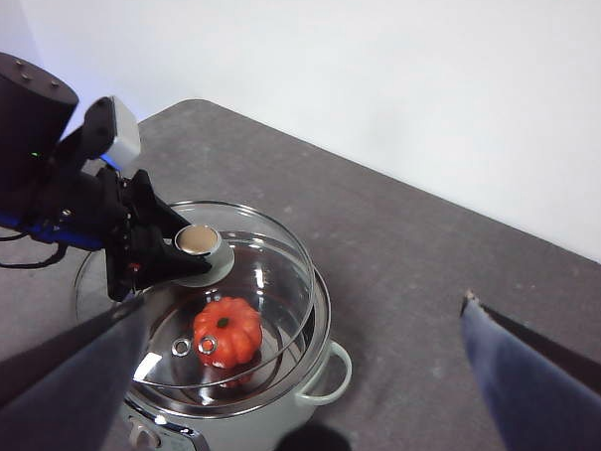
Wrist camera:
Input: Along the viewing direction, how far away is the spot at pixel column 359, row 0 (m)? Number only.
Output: 0.723
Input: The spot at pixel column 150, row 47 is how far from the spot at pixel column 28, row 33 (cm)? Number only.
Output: 45.0
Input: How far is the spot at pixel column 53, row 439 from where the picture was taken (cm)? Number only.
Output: 8.7
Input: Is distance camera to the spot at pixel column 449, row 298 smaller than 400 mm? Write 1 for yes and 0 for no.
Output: 0
